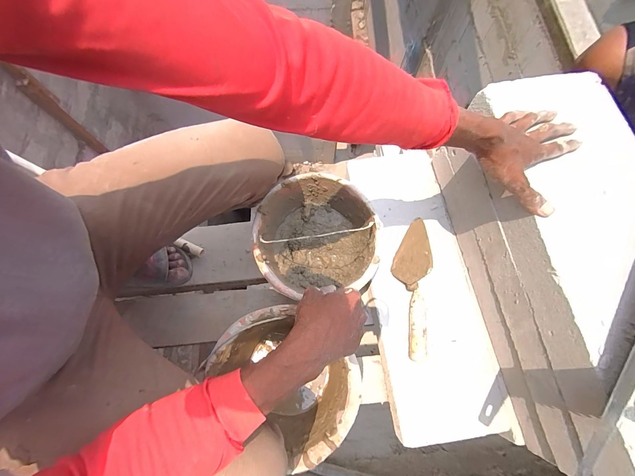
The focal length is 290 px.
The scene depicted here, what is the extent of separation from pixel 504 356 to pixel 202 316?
24.76 inches

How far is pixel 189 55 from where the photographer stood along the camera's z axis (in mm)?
182

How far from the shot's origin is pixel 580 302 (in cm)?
37.3

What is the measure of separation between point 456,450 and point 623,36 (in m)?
1.07

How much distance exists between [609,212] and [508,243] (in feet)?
0.42

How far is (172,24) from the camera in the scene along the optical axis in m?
0.17

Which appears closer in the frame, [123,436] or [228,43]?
[228,43]

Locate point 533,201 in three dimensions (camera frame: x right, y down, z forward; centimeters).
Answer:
(30.1, -5.2, 40.2)

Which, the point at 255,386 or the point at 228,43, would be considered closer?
the point at 228,43

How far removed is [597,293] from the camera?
37.6 centimetres

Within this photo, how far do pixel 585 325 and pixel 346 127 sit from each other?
388 mm

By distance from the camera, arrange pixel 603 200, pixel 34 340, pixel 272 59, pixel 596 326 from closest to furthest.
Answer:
1. pixel 272 59
2. pixel 34 340
3. pixel 596 326
4. pixel 603 200

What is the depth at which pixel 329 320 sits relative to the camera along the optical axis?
0.34 metres

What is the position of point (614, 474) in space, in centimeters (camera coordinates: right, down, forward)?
(35.2, 28.1, 34.3)

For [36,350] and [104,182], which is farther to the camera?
[104,182]

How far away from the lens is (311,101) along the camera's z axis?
249 mm

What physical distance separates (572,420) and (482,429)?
0.18 meters

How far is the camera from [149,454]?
0.26m

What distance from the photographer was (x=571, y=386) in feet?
1.27

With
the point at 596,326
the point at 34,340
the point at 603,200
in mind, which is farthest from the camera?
the point at 603,200

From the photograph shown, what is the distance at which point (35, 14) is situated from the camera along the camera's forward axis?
143mm

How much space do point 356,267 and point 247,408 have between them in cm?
38.1

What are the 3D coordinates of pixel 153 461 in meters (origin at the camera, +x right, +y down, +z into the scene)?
(-0.148, 0.201, 0.260)
